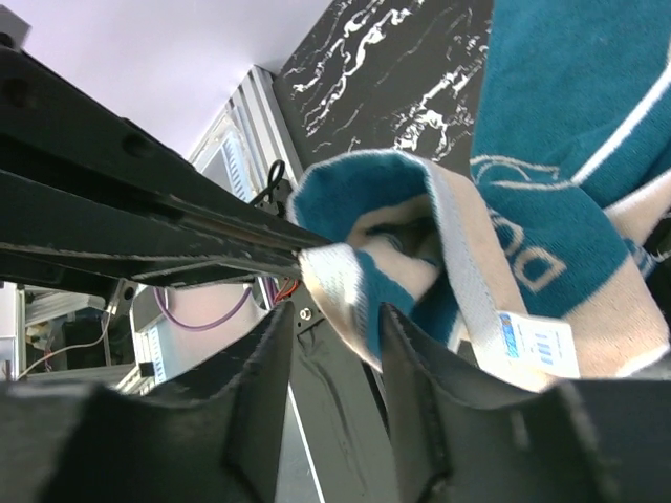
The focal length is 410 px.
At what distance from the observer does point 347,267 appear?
0.142 metres

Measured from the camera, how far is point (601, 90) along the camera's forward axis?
0.297m

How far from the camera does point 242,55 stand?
0.606 m

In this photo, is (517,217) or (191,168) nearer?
(191,168)

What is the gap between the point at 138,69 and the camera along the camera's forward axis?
575 millimetres

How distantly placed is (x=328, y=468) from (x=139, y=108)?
581mm

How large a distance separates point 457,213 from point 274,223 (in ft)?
0.283

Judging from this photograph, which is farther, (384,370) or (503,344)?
(503,344)

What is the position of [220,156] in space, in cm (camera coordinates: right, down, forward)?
(-19.7, -16.4, 67.7)

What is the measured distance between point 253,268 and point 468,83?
0.319m

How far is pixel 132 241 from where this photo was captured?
131 millimetres

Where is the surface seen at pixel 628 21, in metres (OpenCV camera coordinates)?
(0.206, -0.167, 0.289)

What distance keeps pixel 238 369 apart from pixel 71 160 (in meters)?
0.087

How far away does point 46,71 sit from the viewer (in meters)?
0.116

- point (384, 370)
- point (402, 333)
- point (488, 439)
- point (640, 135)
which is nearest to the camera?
point (488, 439)

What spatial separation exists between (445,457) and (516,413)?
0.023 meters

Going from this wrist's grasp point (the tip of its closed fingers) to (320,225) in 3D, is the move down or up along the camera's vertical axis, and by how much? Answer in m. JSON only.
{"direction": "up", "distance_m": 0.033}

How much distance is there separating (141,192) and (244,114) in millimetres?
545

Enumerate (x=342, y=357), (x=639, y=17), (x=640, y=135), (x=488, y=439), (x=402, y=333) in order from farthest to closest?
1. (x=342, y=357)
2. (x=639, y=17)
3. (x=640, y=135)
4. (x=402, y=333)
5. (x=488, y=439)

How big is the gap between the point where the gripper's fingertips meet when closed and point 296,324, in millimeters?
366

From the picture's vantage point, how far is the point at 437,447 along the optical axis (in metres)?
0.064

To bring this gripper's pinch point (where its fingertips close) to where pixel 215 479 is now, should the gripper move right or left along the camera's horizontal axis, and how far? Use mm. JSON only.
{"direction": "left", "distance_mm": 18}

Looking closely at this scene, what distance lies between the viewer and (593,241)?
23.1 centimetres

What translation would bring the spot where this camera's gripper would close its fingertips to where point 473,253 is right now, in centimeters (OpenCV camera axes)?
(6.4, -2.1, 4.2)

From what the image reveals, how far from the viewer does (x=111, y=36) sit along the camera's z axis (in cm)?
52.2

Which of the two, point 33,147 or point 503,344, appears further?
point 503,344

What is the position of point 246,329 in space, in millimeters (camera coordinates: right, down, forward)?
(-133, 106, 590)
